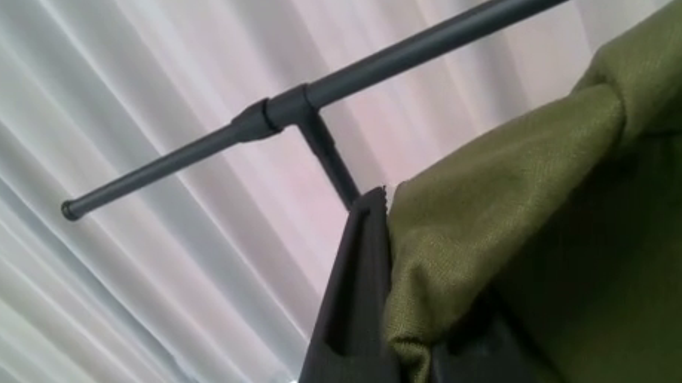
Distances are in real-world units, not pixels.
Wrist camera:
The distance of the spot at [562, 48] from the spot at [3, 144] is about 1.4 m.
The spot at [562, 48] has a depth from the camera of 1.0 m.
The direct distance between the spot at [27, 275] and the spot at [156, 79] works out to 1.0 m.
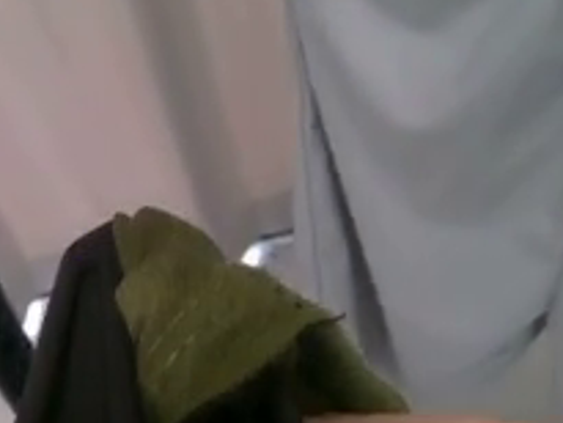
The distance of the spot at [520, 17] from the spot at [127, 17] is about 0.7 m.
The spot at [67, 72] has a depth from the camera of 1.3 m.
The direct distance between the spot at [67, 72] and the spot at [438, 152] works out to 0.8 m.
